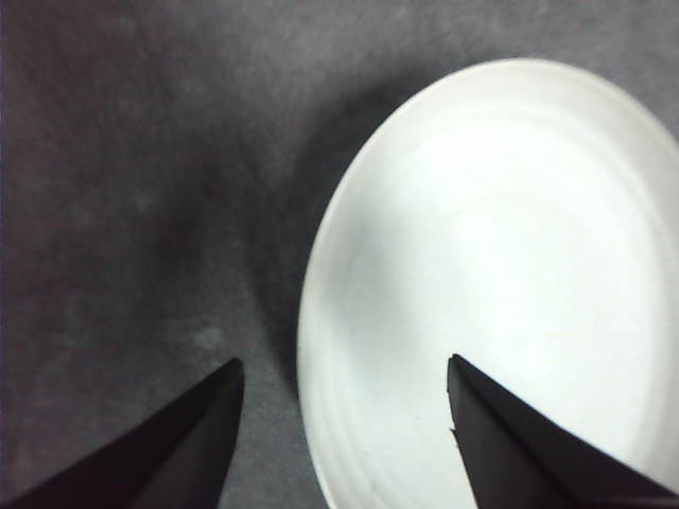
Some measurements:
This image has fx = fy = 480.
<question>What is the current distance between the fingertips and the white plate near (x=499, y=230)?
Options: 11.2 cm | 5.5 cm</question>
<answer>11.2 cm</answer>
